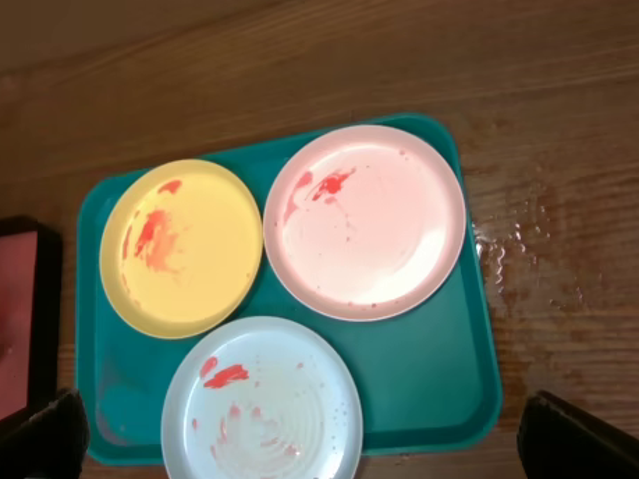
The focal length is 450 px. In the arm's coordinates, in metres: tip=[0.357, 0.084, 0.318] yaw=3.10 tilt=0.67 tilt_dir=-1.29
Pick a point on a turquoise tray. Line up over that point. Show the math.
Turquoise tray: at (421, 358)
Where the gripper would land: (391, 359)
Gap right in the picture ≈ 0.025 m
Gap up in the picture ≈ 0.002 m
Picture right, in the arm's axes = (cos(yaw), sin(yaw)) = (cos(3.10), sin(3.10)) = (-0.999, 0.042)
Picture up, in the arm's axes = (-sin(yaw), cos(yaw)) = (-0.042, -0.999)
Move = gap right · picture right + gap up · picture up = 0.025 · (-0.999, 0.042) + 0.002 · (-0.042, -0.999) = (-0.025, -0.001) m
Target = tip + move = (0.357, 0.084) + (-0.025, -0.001) = (0.332, 0.083) m
Length of the move = √((-0.025)² + (-0.001)²) = 0.025 m
Already lined up (within 0.02 m)? 0.025 ≥ 0.02, so no
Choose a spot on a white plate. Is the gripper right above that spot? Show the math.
White plate: at (263, 421)
Where the gripper would land: (391, 359)
Gap right in the picture ≈ -0.115 m
Gap up in the picture ≈ -0.056 m
Picture right, in the arm's axes = (cos(yaw), sin(yaw)) = (cos(3.10), sin(3.10)) = (-0.999, 0.042)
Picture up, in the arm's axes = (-sin(yaw), cos(yaw)) = (-0.042, -0.999)
Move = gap right · picture right + gap up · picture up = -0.115 · (-0.999, 0.042) + (-0.056) · (-0.042, -0.999) = (0.117, 0.051) m
Target = tip + move = (0.357, 0.084) + (0.117, 0.051) = (0.474, 0.135) m
Length of the move = √(0.117² + 0.051²) = 0.128 m
Lined up (within 0.02 m)? 0.128 ≥ 0.02, so no
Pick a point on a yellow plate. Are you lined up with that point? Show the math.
Yellow plate: at (183, 230)
Where the gripper would land: (391, 359)
Gap right in the picture ≈ -0.214 m
Gap up in the picture ≈ 0.130 m
Picture right, in the arm's axes = (cos(yaw), sin(yaw)) = (cos(3.10), sin(3.10)) = (-0.999, 0.042)
Picture up, in the arm's axes = (-sin(yaw), cos(yaw)) = (-0.042, -0.999)
Move = gap right · picture right + gap up · picture up = -0.214 · (-0.999, 0.042) + 0.130 · (-0.042, -0.999) = (0.208, -0.139) m
Target = tip + move = (0.357, 0.084) + (0.208, -0.139) = (0.565, -0.055) m
Length of the move = √(0.208² + (-0.139)²) = 0.250 m
Lined up (within 0.02 m)? 0.250 ≥ 0.02, so no
